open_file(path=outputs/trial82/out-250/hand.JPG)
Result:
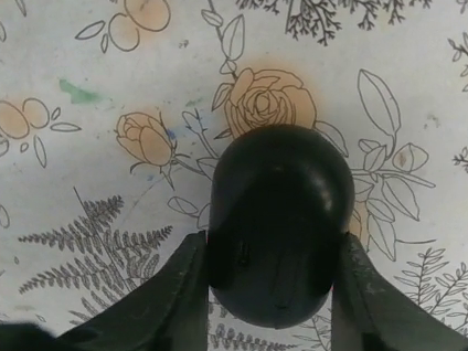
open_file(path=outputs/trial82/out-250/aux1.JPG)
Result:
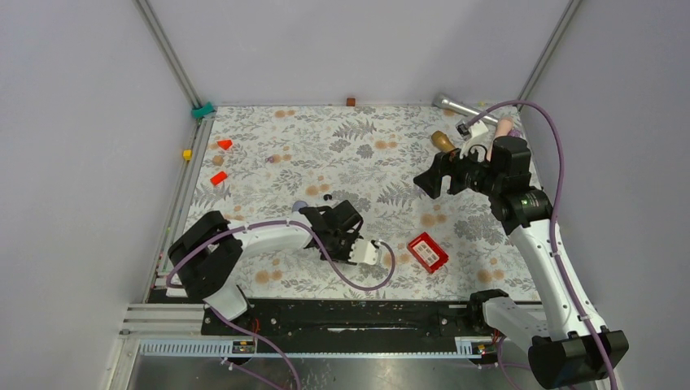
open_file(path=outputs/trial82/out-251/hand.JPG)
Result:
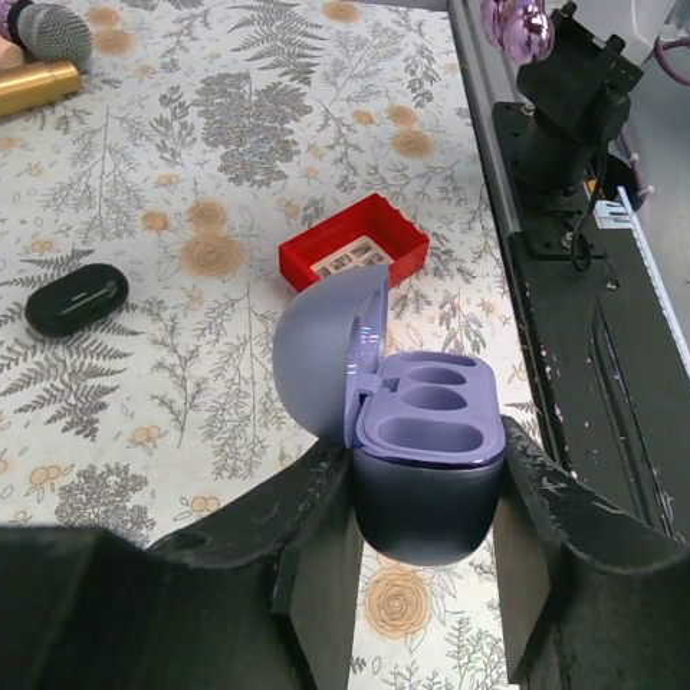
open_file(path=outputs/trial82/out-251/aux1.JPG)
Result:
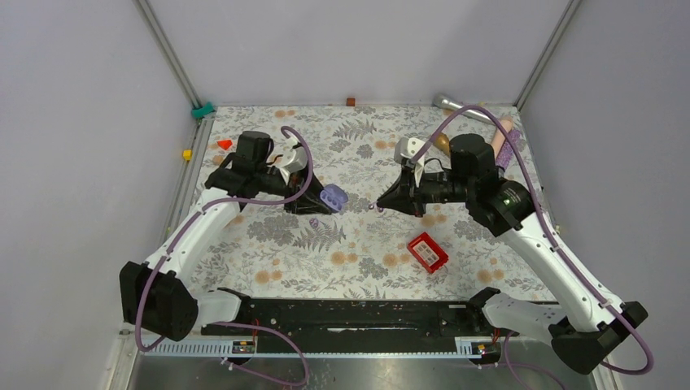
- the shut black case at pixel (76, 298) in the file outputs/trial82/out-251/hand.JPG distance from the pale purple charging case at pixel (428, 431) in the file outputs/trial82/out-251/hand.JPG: 38.8 centimeters.
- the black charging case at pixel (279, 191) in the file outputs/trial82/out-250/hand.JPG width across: 3.7 centimeters.
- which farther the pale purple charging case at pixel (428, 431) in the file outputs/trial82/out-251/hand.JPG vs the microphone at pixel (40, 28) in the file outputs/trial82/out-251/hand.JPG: The microphone.
